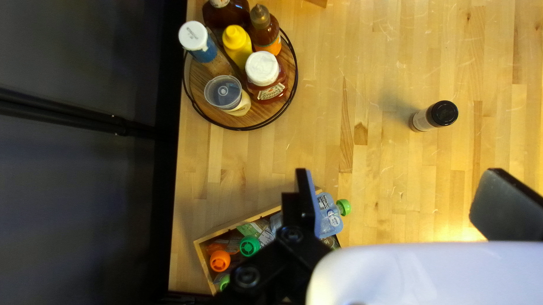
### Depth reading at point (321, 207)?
53.3 cm.

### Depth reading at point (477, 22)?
61.3 cm.

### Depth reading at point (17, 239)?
46.7 cm.

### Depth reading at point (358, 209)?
62.4 cm.

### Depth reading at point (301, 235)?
10.5 cm.

